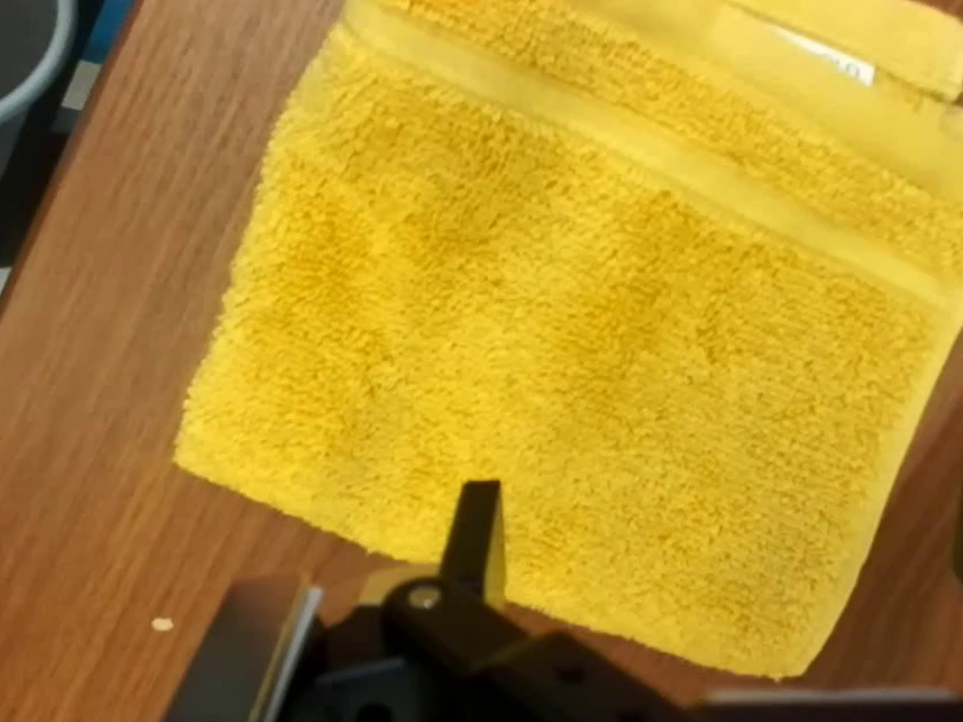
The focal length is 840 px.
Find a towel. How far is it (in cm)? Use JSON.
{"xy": [590, 332], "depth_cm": 22.6}
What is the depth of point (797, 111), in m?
0.218
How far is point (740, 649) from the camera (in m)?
0.253
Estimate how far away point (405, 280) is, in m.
0.220
